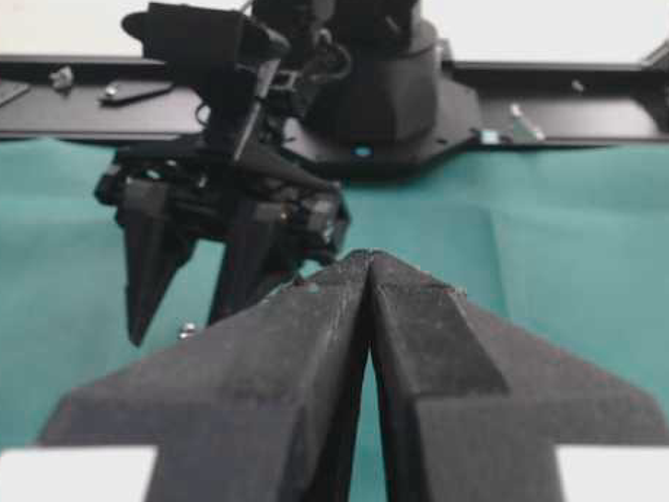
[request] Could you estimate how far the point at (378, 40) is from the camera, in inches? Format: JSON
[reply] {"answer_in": 25.7}
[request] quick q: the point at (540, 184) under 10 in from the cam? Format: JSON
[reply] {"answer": false}
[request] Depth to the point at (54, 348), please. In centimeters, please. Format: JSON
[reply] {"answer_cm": 50.7}
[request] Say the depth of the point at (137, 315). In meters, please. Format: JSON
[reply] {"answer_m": 0.443}
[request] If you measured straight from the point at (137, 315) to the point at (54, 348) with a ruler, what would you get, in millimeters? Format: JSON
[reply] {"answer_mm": 90}
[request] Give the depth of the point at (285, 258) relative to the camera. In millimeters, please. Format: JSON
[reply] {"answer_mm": 427}
